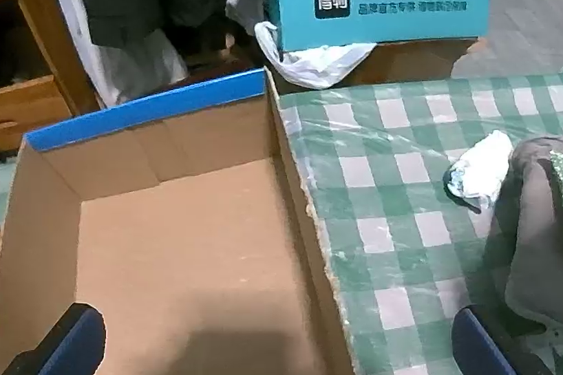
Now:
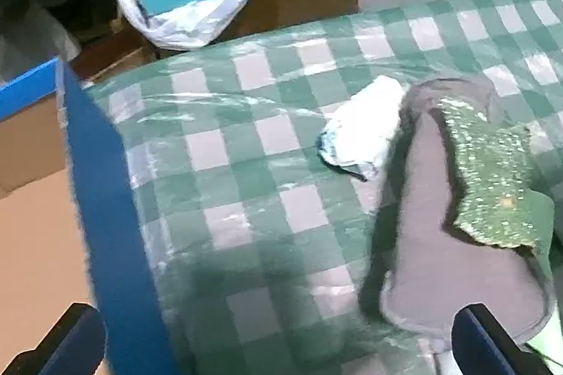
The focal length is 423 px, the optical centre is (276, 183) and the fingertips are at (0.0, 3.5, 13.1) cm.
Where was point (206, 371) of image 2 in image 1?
[358, 349]
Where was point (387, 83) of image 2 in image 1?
[502, 136]
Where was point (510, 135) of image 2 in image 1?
out of view
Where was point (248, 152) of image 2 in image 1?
[389, 178]
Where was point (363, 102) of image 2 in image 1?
[484, 148]
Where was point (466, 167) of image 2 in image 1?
out of view
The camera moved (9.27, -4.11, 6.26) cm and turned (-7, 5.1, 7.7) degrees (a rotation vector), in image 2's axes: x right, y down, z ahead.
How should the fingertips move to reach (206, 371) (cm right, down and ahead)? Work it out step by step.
In image 1: (358, 349)
Lens distortion: too large to triangulate
Estimated depth: about 26.0 cm
Right of the camera: about -4.7 cm
Down from the camera: about 12.5 cm
Offset = (right, down, depth) - fingertips = (-4.7, 12.5, 26.0) - (0.0, 3.5, 13.1) = (-4.7, 9.0, 12.9) cm
Between the fingers? no
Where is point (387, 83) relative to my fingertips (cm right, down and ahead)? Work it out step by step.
In image 1: (502, 136)
Lens distortion: too large to triangulate
Estimated depth: about 33.4 cm
Right of the camera: about 9.2 cm
Down from the camera: about -8.3 cm
Offset = (right, down, depth) - fingertips = (9.2, -8.3, 33.4) - (0.0, 3.5, 13.1) = (9.2, -11.8, 20.3) cm
Between the fingers? no
